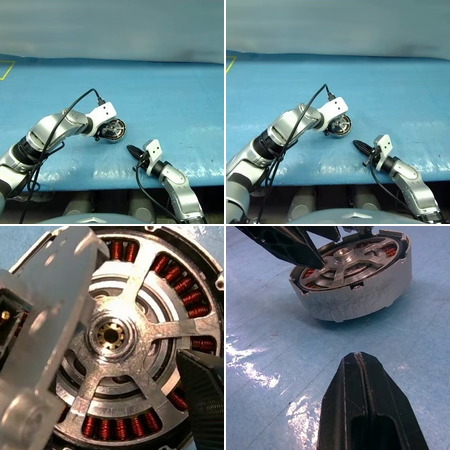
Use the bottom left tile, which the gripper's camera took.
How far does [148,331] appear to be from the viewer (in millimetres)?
120

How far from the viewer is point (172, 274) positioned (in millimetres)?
129

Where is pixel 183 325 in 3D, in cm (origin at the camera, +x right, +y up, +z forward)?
(2.7, 0.5, 12.3)

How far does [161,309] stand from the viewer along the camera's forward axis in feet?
0.413

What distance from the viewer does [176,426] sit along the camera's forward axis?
124 mm

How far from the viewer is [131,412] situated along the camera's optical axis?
12.1 cm

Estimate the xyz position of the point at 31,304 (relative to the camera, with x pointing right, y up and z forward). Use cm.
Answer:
(-1.9, 0.8, 7.2)

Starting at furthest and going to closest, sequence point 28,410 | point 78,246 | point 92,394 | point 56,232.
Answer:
point 56,232
point 92,394
point 78,246
point 28,410

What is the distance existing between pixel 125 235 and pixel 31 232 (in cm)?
6.1

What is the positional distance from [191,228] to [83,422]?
0.109 metres

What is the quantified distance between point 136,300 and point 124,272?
0.49 inches

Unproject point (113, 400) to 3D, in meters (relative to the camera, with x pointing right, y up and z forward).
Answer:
(0.000, -0.024, 0.122)

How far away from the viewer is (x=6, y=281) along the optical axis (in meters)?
0.068

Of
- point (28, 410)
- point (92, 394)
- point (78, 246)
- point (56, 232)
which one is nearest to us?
point (28, 410)

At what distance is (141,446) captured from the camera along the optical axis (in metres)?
0.124

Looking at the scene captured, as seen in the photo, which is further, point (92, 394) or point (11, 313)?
point (92, 394)

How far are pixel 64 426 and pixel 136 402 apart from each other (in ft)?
0.095

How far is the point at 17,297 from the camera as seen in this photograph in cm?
6.8

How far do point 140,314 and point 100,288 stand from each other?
19 mm

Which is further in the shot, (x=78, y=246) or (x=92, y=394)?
(x=92, y=394)

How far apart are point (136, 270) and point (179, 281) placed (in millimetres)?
18

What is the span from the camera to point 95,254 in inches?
2.88

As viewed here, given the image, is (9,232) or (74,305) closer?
(74,305)
